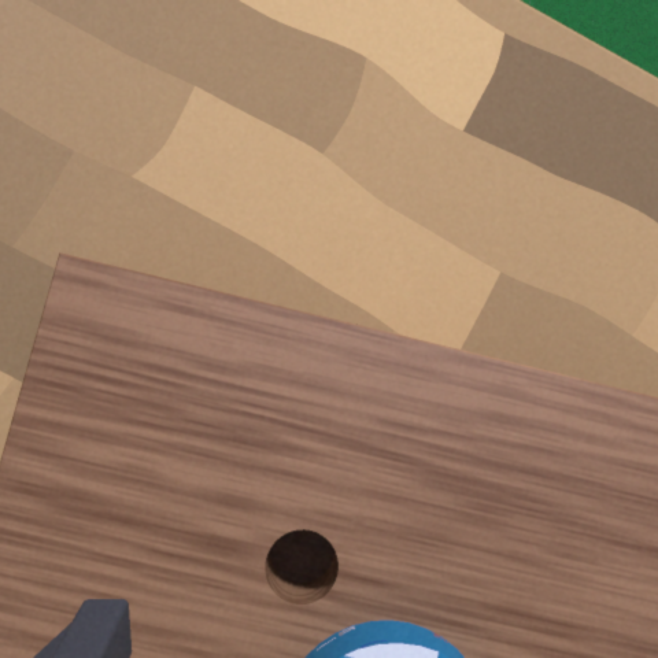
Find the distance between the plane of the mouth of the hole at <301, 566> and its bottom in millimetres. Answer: 26
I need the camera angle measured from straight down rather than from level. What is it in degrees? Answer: 6
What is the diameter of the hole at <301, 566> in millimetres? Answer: 18
